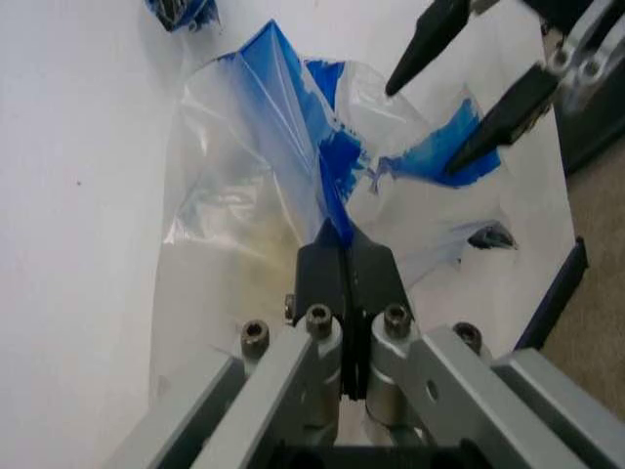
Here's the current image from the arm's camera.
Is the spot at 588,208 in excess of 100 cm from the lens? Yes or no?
No.
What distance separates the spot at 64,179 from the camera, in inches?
Approx. 9 in.
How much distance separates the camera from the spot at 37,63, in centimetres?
Approx. 22 cm.
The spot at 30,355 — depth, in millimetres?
Approx. 236 mm.
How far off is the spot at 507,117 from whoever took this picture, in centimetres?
Approx. 18 cm.
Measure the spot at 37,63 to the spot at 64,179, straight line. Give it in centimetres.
Approx. 6 cm.
